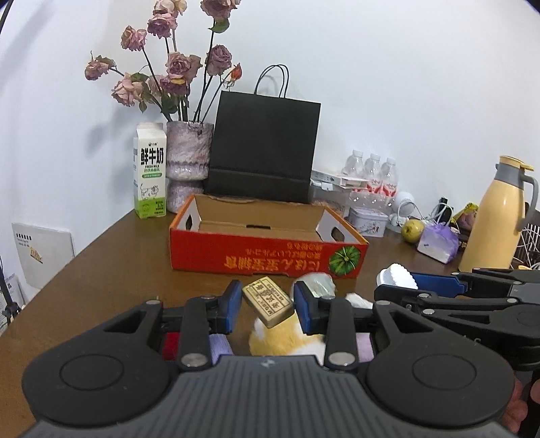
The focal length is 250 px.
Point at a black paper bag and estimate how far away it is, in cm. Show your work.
Position in the image: (263, 148)
Edges: (211, 142), (313, 154)
Size in pixels = sqrt((313 - 211)**2 + (154 - 142)**2) = 103 px
Real size ~ 25.1 cm
Distance = focal length * real size / size in pixels = 250 * 25.1 / 103 = 60.9 cm
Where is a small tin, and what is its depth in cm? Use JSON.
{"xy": [368, 222], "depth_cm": 65.0}
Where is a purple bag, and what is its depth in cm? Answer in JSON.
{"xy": [439, 241], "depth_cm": 54.5}
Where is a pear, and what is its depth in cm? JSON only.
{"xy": [412, 231], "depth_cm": 62.7}
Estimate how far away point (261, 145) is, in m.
0.591
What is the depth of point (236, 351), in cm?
24.7
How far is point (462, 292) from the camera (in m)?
0.150
